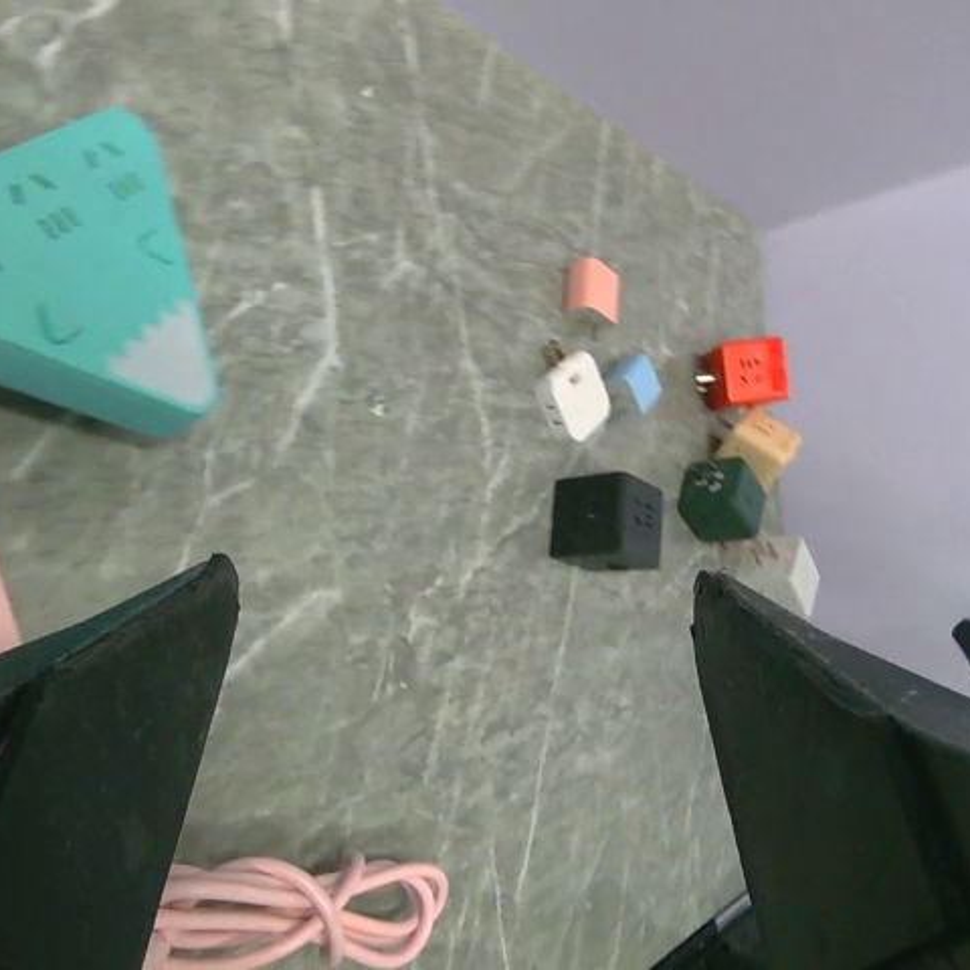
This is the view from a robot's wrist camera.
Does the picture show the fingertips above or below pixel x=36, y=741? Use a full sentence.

In the picture, the fingertips are above pixel x=36, y=741.

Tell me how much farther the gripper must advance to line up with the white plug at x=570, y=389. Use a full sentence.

In the gripper's forward direction, the gap from the tips to the white plug at x=570, y=389 measures 34.8cm.

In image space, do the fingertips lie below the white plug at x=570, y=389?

Yes.

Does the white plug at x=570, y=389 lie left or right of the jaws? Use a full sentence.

Relative to my fingers, the white plug at x=570, y=389 is on my right.

